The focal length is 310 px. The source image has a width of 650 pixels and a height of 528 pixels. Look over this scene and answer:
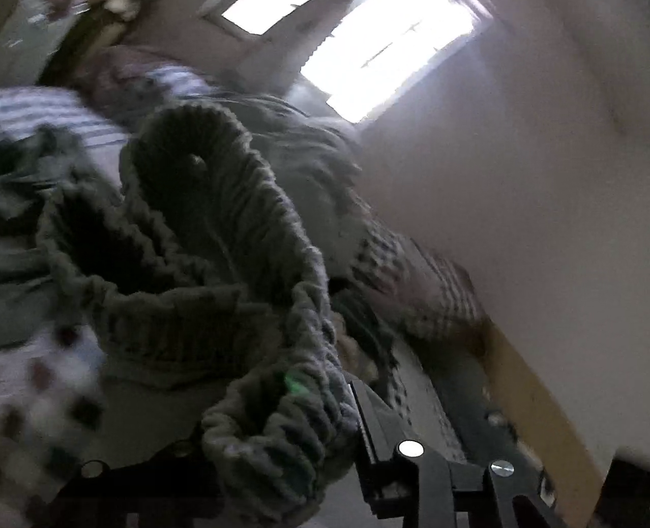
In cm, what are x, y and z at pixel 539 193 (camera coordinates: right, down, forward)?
(131.2, -47.6, 155.3)

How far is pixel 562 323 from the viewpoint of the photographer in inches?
46.79

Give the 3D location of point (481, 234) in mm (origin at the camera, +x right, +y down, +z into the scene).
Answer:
(884, -188, 1608)

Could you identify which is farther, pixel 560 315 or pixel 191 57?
pixel 560 315

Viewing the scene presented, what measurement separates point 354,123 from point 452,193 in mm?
595

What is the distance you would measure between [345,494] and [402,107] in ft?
4.78

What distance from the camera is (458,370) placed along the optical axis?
3.898 feet

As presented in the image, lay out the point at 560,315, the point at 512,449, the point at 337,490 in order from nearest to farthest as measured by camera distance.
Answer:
the point at 337,490 < the point at 512,449 < the point at 560,315

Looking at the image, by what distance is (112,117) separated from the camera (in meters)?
0.60

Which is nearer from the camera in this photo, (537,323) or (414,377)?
(414,377)

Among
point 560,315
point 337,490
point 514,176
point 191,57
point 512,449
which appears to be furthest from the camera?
point 514,176

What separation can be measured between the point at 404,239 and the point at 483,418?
0.80m

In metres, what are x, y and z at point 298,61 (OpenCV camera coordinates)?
(-0.083, -0.843, 1.098)

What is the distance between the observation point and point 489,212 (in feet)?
5.12

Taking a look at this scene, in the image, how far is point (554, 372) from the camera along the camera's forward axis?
106.2 centimetres

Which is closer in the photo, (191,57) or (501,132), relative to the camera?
(191,57)

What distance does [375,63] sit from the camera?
4.253 ft

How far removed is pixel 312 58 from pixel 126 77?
0.77 meters

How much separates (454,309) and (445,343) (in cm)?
15.7

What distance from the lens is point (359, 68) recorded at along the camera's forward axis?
4.266ft

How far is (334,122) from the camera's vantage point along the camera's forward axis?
0.83 metres

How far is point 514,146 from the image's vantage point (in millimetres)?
1424

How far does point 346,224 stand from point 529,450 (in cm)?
113.4
